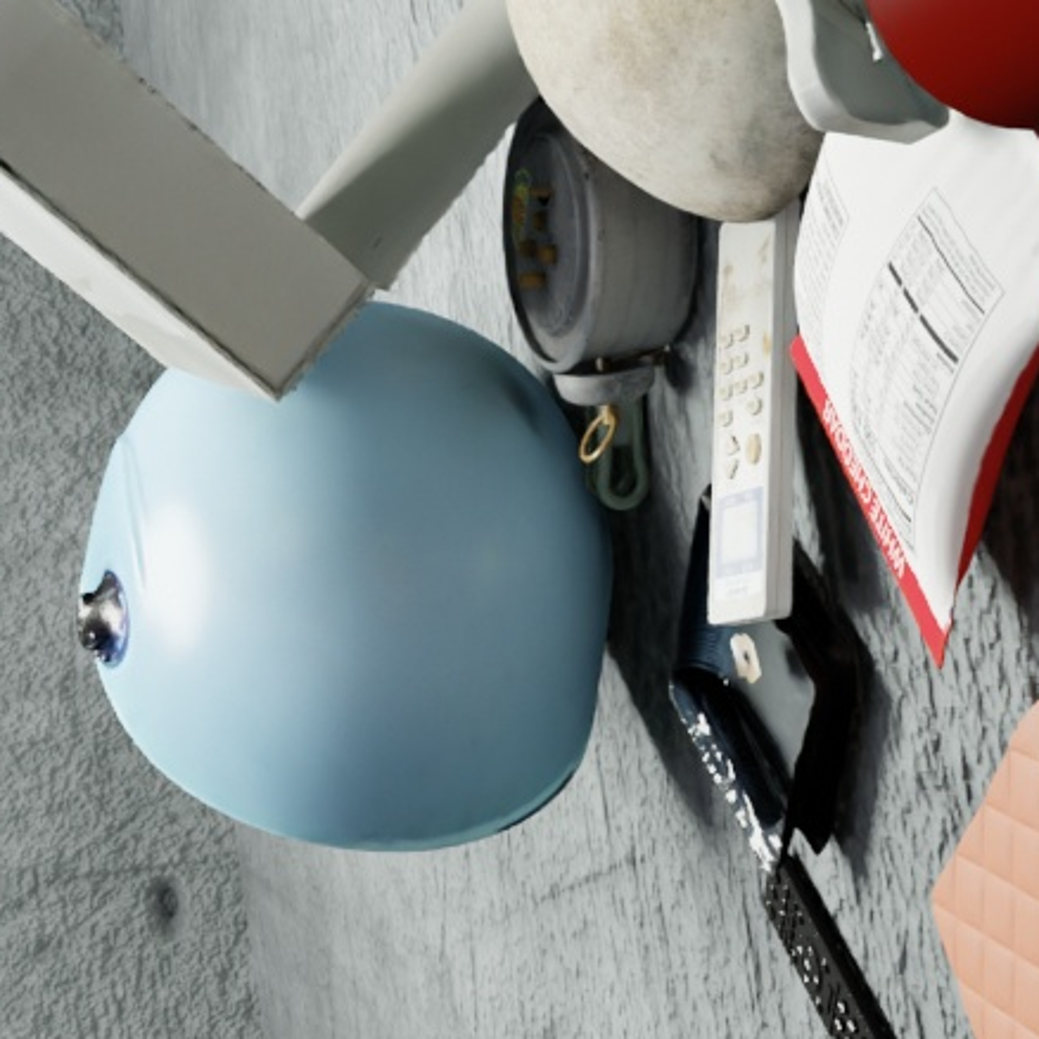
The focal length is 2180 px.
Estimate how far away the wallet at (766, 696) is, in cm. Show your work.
Opposite edges: (807, 558), (756, 852)
Physical span ≈ 10.2 cm
Apparent span = √((807 - 756)² + (852 - 558)²) = 298 px
Distance from the camera = focal length · physical span / apparent span = 2180 · 10.2 / 298 = 74.6 cm
